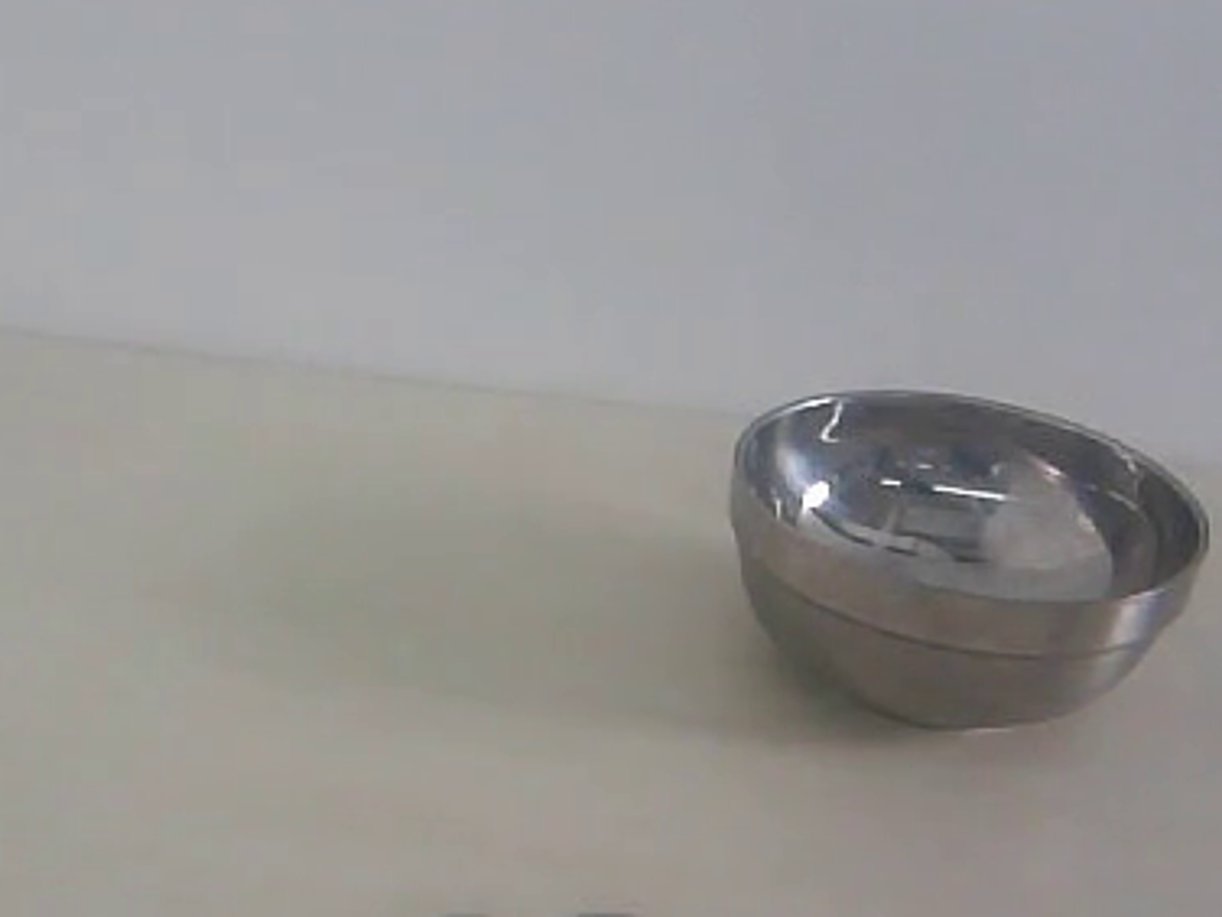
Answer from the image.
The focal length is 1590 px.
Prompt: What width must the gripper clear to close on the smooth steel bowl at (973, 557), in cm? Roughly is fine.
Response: 12 centimetres

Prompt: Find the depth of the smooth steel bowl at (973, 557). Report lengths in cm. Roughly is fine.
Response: 51 centimetres

